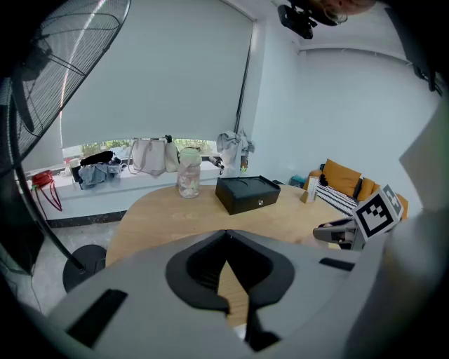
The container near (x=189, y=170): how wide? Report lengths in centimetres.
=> around 7.4 centimeters
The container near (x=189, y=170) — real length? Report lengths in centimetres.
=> around 18.6 centimeters
